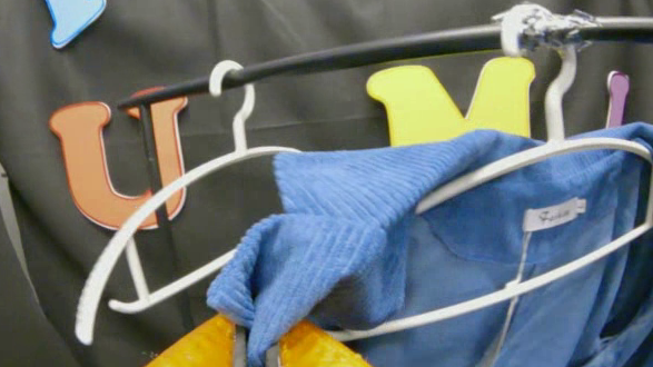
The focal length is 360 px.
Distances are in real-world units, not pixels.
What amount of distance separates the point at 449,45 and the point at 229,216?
0.497 meters

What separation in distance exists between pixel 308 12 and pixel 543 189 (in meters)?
0.488

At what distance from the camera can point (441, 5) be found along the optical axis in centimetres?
53.4

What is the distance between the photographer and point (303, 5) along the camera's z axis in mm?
513

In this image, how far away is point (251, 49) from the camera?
1.720 ft

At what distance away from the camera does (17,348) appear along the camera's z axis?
434mm

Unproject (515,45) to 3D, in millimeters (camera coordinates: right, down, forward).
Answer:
(104, -78, 156)

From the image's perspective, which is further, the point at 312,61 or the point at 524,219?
the point at 312,61

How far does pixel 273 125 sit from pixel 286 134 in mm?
27

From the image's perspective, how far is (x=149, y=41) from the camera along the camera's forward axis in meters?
0.502

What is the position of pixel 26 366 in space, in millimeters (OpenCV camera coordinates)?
(-582, 465, 440)

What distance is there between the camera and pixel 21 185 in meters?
0.516

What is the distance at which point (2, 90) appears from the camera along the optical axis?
46.6 centimetres

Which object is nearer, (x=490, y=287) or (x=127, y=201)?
(x=490, y=287)

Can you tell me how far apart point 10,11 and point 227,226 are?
0.704 meters

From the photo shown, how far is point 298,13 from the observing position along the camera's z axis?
51.6cm

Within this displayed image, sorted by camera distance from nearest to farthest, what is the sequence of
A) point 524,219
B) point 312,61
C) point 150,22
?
point 524,219
point 312,61
point 150,22
